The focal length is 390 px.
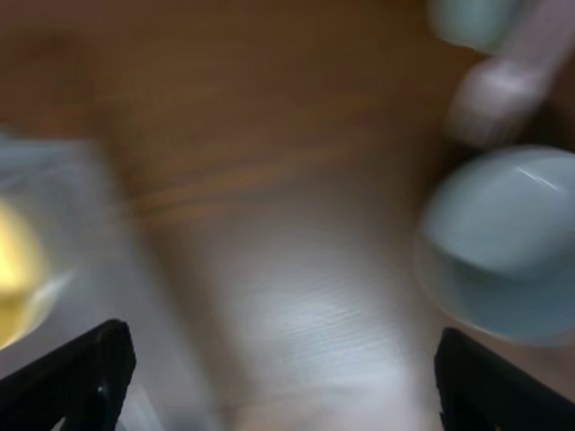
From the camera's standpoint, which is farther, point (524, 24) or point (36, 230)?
point (36, 230)

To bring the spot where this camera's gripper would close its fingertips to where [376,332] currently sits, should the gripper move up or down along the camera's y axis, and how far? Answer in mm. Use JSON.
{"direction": "down", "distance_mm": 59}

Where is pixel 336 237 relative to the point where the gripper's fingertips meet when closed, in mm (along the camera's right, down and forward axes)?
(39, -18, 200)

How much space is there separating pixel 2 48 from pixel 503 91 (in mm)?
356

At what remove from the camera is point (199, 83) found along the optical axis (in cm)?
27.4

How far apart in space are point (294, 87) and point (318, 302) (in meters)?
0.163

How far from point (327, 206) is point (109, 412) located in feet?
0.724

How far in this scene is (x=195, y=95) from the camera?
276 mm

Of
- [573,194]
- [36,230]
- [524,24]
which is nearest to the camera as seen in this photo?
[524,24]

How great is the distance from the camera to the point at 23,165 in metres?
0.299

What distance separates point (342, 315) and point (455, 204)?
12.1 centimetres

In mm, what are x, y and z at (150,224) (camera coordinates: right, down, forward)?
(-108, 7, 303)

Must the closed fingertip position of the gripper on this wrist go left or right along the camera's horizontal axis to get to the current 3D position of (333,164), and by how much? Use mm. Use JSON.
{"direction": "right", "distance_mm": 35}

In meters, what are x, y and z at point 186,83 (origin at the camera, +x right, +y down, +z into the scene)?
(-0.072, -0.094, 0.274)

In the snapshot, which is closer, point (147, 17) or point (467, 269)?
point (147, 17)

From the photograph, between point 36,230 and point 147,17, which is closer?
point 147,17

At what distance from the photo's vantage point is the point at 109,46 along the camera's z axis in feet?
0.892

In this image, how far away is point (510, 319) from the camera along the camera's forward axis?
26.9 centimetres

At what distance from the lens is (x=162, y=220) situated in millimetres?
302

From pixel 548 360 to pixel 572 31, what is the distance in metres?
0.239

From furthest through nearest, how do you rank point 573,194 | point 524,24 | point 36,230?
point 36,230, point 573,194, point 524,24

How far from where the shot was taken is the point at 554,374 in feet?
1.010

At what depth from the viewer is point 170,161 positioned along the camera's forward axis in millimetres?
289

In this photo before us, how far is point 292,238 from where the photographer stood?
29.7 centimetres

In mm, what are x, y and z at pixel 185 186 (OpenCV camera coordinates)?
(-78, -22, 294)

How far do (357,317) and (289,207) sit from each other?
0.104 m

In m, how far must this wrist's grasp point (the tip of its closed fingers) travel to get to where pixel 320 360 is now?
0.244
